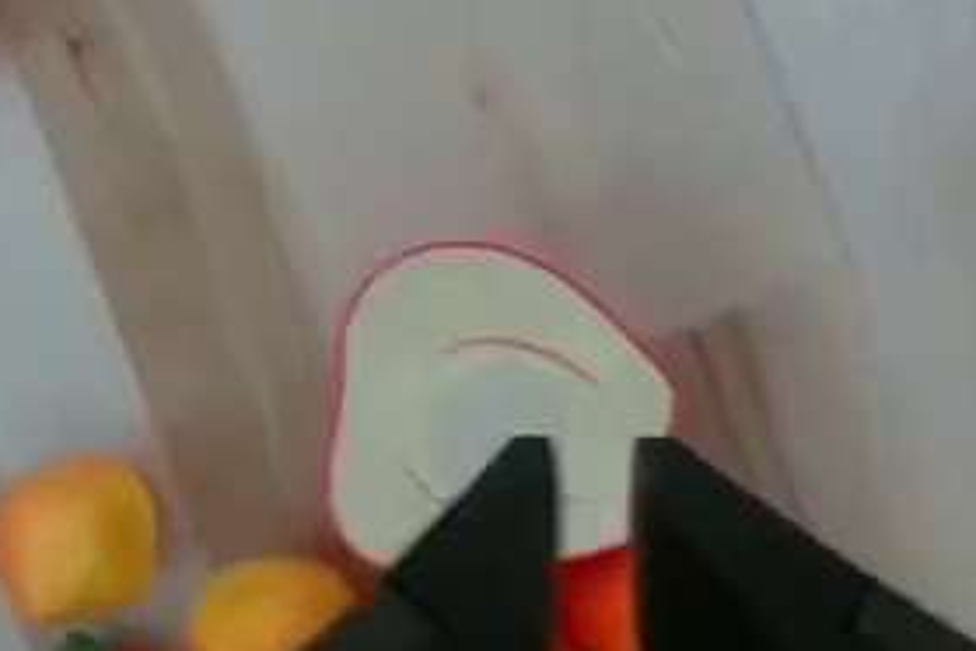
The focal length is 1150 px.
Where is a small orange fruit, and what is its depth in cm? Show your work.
Position in the image: (71, 526)
Endpoints: (39, 471), (111, 615)
Size in the image = √((111 − 39)² + (615 − 471)²) = 161 px
Actual size ≈ 2.9 cm
Depth = focal length × actual size ÷ size in the image = 1150 × 2.9 ÷ 161 = 20.7 cm
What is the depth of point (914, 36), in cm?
19.7
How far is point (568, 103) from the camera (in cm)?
20.7
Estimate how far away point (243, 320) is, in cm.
21.9
